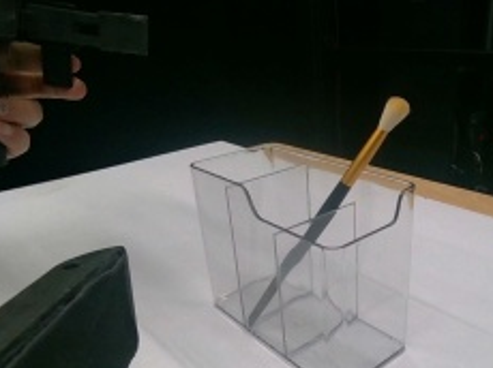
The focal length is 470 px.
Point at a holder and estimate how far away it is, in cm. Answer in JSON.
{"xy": [333, 336], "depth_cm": 22.7}
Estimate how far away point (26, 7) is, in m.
0.29
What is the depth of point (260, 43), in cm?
151.3
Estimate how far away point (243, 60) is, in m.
1.47
